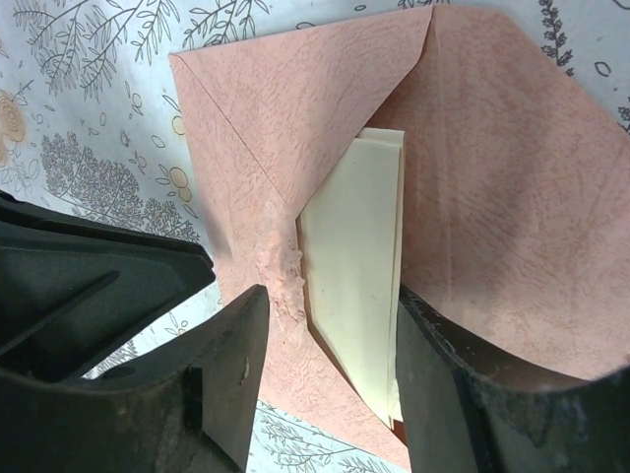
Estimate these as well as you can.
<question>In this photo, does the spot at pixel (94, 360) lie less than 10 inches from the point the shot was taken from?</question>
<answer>yes</answer>
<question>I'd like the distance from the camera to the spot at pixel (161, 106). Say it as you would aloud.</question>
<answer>seven inches</answer>
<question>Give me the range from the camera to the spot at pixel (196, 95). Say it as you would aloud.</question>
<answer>seven inches</answer>
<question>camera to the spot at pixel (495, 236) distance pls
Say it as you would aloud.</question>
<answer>five inches</answer>
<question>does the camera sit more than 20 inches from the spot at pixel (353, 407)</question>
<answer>no</answer>
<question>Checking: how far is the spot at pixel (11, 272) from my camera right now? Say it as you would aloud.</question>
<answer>six inches</answer>
